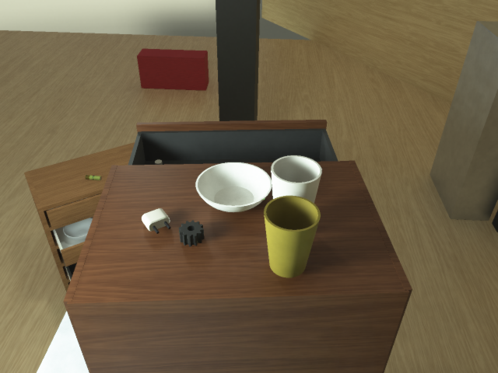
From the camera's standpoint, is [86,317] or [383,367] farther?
[383,367]

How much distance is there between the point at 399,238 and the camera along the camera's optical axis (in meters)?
2.407

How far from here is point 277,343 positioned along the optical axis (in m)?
0.639

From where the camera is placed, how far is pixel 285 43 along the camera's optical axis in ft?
16.292

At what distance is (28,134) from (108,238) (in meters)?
2.992

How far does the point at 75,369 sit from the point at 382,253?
2.009 feet

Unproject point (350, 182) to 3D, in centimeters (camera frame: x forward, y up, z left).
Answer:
(78.6, 0.8, -18.0)

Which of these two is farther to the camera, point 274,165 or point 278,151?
point 278,151

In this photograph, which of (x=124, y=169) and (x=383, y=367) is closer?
(x=383, y=367)

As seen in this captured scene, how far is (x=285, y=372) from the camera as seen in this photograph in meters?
0.685

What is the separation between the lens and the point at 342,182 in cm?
78.6

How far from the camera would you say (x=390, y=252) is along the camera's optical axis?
644 millimetres

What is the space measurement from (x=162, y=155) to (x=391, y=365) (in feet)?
4.458

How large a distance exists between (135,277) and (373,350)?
36.4 cm

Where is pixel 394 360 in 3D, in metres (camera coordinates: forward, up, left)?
(1.817, -0.711, -0.594)

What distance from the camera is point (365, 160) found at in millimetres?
3030

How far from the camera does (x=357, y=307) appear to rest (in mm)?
600

